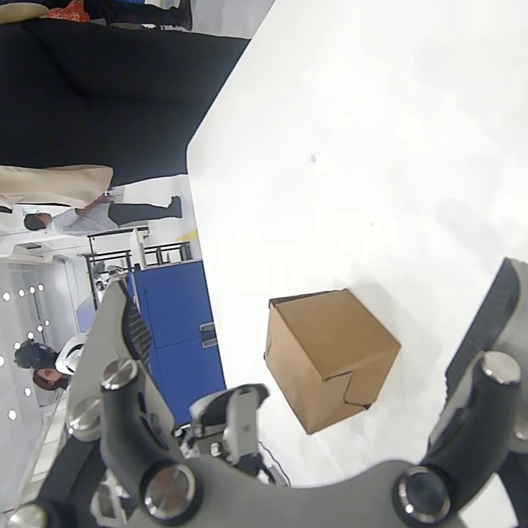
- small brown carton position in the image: column 331, row 357
